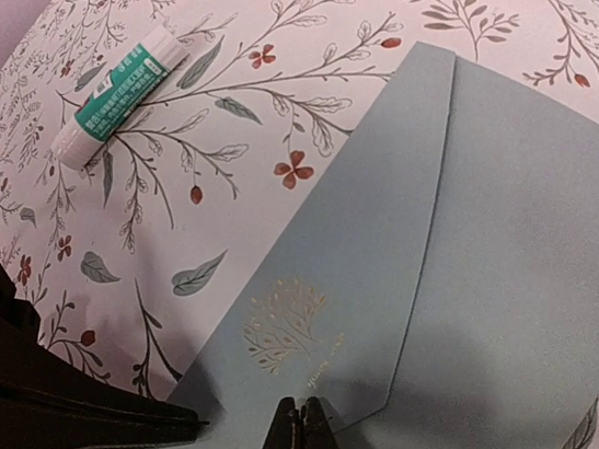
A string stretched from the point at column 125, row 445 to the white-and-teal glue stick @ column 121, row 93 would measure 0.154 metres.
Seen from the camera, the white-and-teal glue stick @ column 121, row 93 lies at a depth of 0.163 metres.
Looking at the point at column 353, row 241 and the point at column 62, row 84, the one further back is the point at column 62, row 84.
In this image, the depth of the point at column 401, row 42 is roughly 0.132 metres.
From the lens, the point at column 210, row 31 is about 0.177 metres away.
Straight-line distance, the point at column 210, row 281 to the point at column 528, row 355: 0.106 metres.
From where the picture was taken, the point at column 125, row 445 is about 0.087 metres away.
